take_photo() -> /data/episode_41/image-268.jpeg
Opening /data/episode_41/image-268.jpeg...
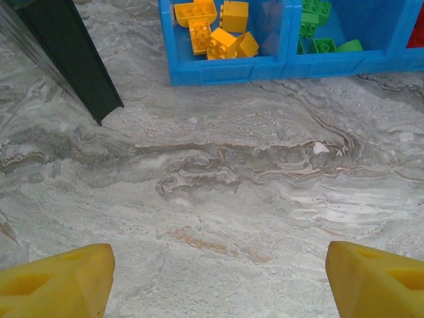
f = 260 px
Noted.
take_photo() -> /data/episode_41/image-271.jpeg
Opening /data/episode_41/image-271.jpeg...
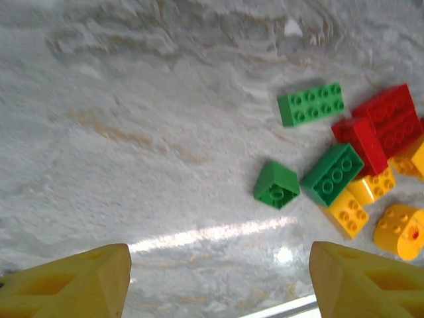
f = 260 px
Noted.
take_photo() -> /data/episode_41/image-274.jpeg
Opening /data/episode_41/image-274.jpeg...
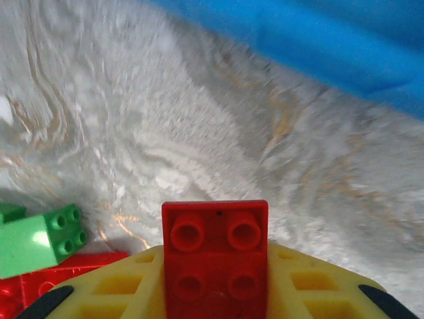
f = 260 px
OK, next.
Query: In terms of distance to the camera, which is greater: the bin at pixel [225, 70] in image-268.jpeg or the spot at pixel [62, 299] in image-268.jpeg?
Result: The bin at pixel [225, 70] in image-268.jpeg
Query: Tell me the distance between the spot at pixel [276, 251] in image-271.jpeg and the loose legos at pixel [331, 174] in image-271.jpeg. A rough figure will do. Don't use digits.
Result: One hundred millimetres
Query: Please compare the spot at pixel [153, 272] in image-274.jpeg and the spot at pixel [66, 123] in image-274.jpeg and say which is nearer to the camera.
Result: The spot at pixel [153, 272] in image-274.jpeg
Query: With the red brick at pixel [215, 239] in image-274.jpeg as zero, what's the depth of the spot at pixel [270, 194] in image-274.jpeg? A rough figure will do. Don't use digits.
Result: Ninety-five millimetres
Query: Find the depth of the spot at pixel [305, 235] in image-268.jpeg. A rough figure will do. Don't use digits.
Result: Three hundred fifteen millimetres
